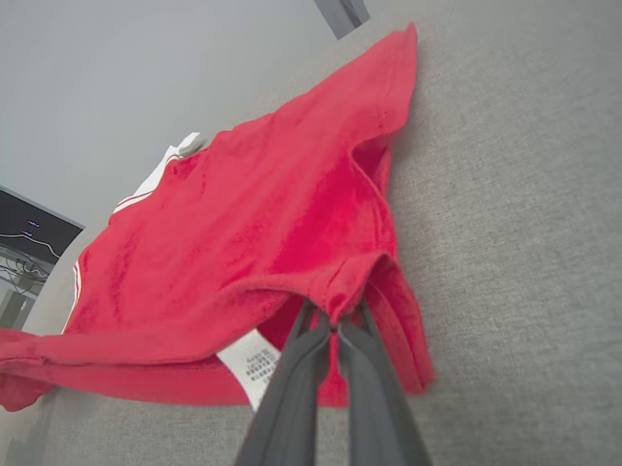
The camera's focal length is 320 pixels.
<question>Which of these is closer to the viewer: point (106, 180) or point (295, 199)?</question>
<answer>Point (295, 199), I think.</answer>
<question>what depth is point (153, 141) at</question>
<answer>I'd estimate 795 mm.</answer>
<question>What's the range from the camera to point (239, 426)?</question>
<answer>158 mm from the camera.</answer>
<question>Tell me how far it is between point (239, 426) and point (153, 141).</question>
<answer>Straight line: 788 mm.</answer>
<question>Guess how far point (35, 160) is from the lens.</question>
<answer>Approximately 848 mm.</answer>
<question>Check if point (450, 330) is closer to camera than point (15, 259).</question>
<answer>yes</answer>
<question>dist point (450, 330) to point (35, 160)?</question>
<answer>Around 1075 mm.</answer>
